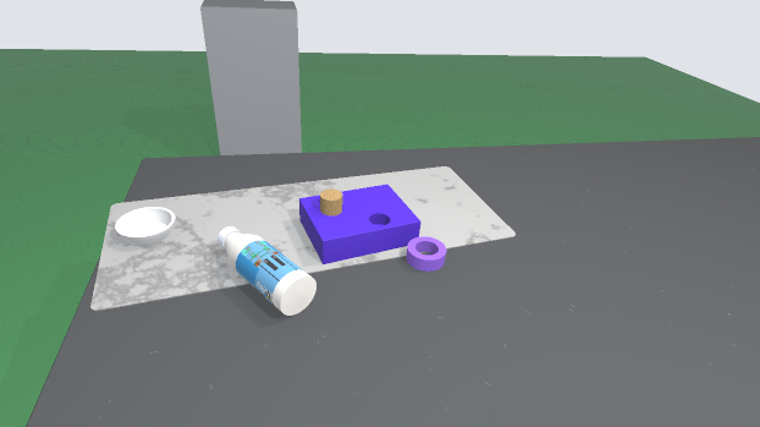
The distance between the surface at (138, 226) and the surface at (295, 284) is 29.0 centimeters.
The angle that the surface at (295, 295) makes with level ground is 90°.
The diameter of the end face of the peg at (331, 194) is 3.1 centimeters.
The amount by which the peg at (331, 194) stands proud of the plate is 2.5 centimeters.
